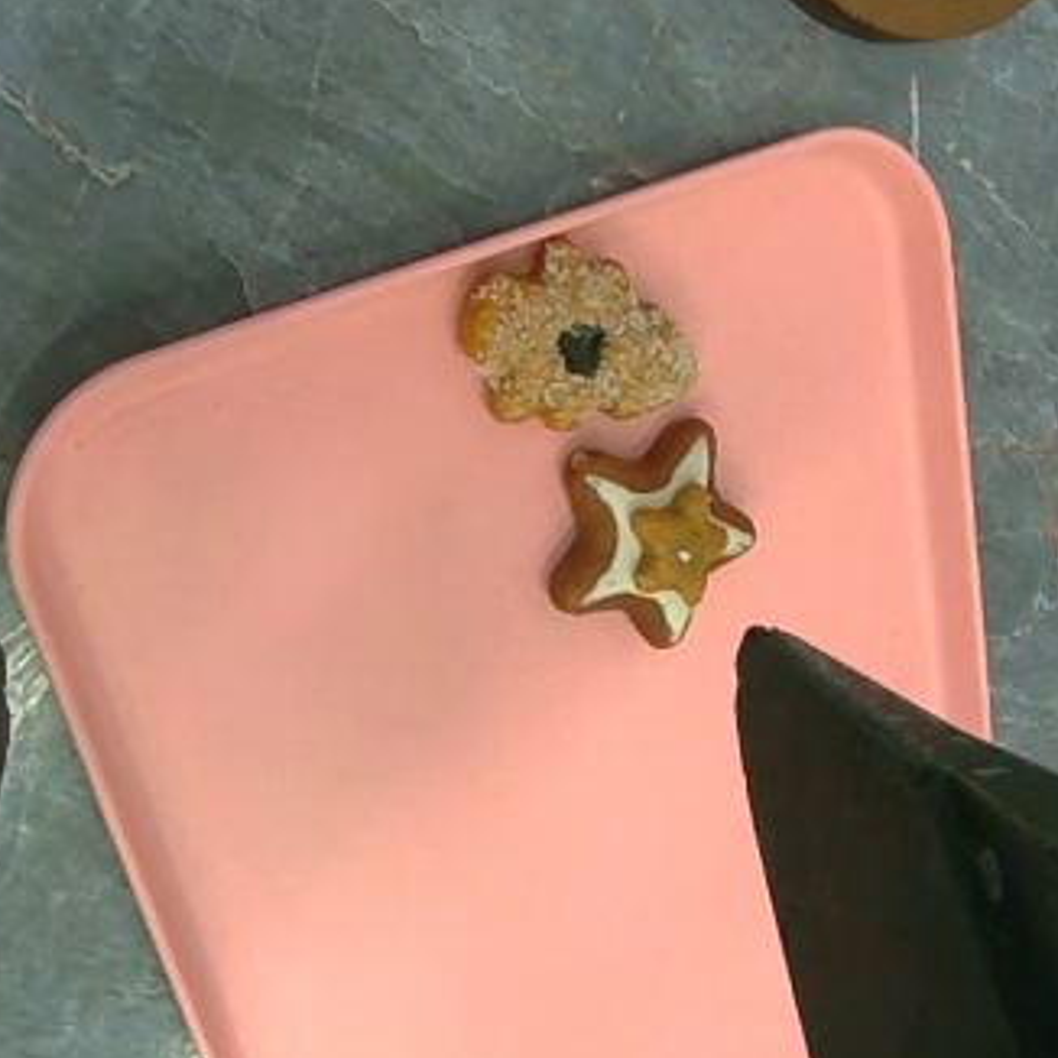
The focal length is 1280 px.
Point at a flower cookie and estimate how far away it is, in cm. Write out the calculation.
Pixel: (563, 335)
Edges: (488, 381), (644, 303)
Span in the image = √((644 - 488)² + (381 - 303)²) = 174 px
Actual span ≈ 3.7 cm
Depth = focal length · actual span / span in the image = 1280 · 3.7 / 174 = 27.2 cm
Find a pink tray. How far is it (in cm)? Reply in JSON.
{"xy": [433, 829], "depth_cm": 29.2}
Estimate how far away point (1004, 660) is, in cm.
35.6
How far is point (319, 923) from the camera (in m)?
0.286
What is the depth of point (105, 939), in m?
0.269
